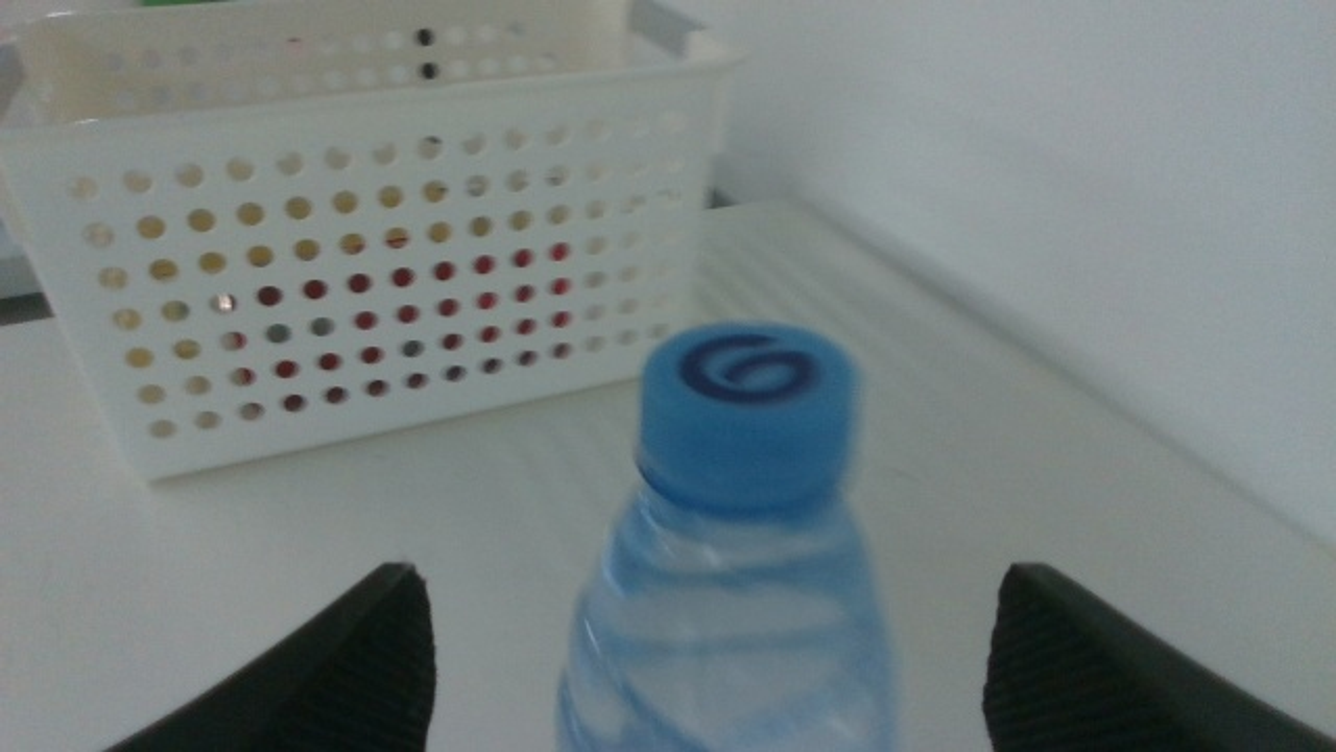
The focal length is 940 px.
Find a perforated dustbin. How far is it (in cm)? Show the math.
Position in the image: (355, 230)
Edge pixels: (26, 251), (701, 212)
Apparent span = sqrt((701 - 26)**2 + (251 - 212)**2) = 676 px
True span ~ 23.6 cm
Depth = focal length * true span / apparent span = 940 * 23.6 / 676 = 32.8 cm
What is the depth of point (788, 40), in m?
0.596
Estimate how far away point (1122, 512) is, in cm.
37.8
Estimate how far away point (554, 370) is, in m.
0.411
